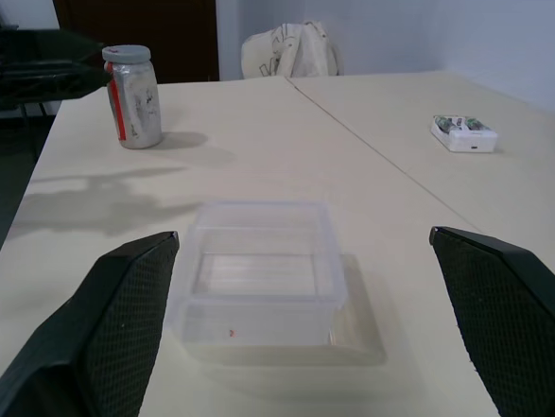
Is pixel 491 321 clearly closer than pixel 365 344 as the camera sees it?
Yes

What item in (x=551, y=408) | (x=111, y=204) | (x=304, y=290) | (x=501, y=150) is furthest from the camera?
(x=501, y=150)

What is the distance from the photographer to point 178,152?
463 millimetres

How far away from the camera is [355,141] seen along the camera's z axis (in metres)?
0.51

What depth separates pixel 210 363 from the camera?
225mm

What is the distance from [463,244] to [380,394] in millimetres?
159

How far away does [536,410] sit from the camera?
6.4 centimetres

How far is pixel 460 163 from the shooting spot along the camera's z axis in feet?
1.55

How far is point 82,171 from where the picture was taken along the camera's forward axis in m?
0.42

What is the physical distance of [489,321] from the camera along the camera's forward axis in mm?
77

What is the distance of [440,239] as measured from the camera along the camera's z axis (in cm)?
10.1

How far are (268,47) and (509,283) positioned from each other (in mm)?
1430

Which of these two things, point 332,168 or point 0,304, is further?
point 332,168

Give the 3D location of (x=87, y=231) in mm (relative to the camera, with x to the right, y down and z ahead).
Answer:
(-170, 20, 330)

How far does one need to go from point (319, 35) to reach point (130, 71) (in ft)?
3.24

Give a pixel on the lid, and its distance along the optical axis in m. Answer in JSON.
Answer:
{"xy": [127, 52], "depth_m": 0.401}

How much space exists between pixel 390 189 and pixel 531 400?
35.5cm

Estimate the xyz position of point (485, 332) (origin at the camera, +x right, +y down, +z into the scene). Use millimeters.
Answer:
(44, 26, 78)
